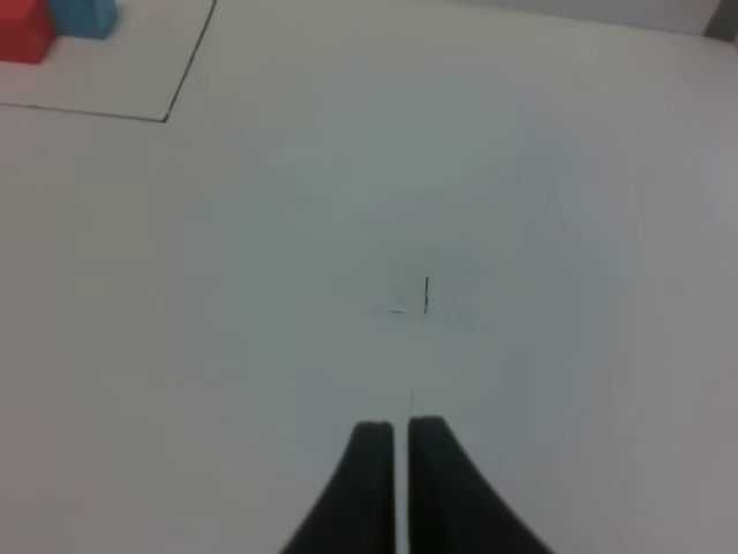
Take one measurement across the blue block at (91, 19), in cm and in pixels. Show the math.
True span ~ 4.7 cm
Edges: (53, 19), (115, 19)
Apparent span = 115 - 53 = 62 px
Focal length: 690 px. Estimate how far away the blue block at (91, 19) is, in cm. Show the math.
Depth = focal length * true span / apparent span = 690 * 4.7 / 62 = 52.3 cm
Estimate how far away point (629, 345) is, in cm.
41.8
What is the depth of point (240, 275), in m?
0.434
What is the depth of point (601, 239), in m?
0.472
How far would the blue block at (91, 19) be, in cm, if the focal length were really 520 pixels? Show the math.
Depth = focal length * true span / apparent span = 520 * 4.7 / 62 = 39.4 cm
